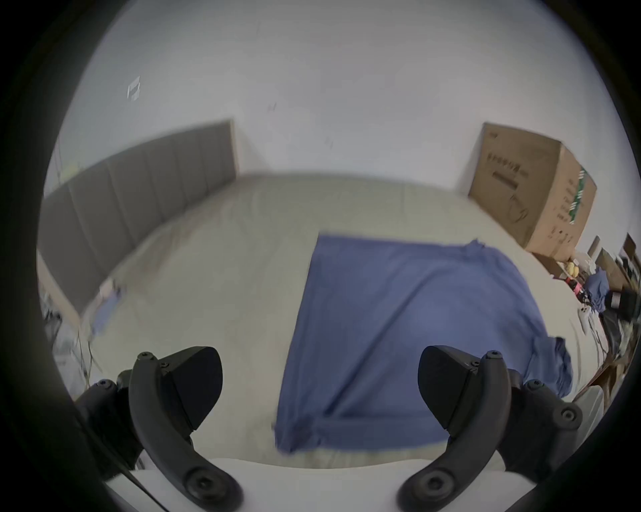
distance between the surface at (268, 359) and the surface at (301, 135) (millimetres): 1094
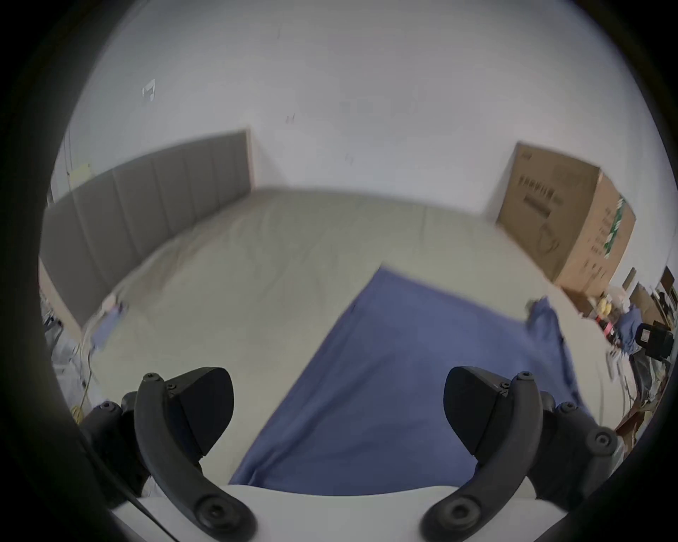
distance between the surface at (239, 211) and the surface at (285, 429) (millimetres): 853
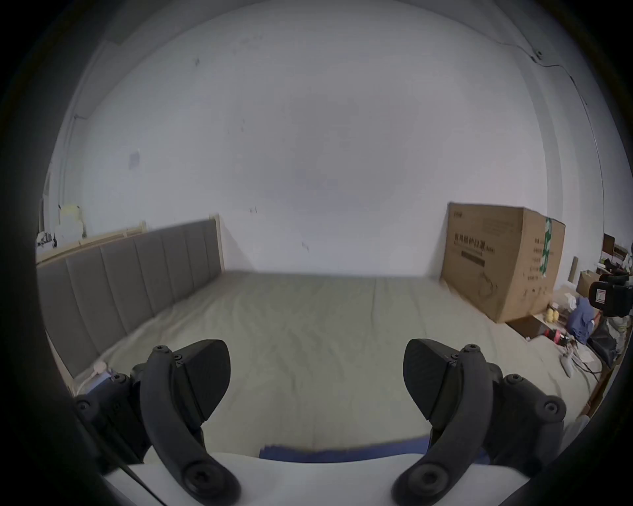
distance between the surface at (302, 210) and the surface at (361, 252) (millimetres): 436
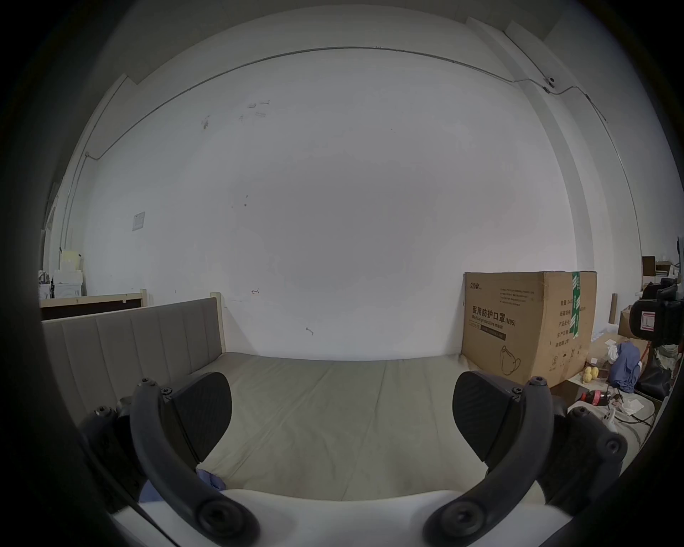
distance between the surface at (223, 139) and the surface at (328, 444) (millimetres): 1923
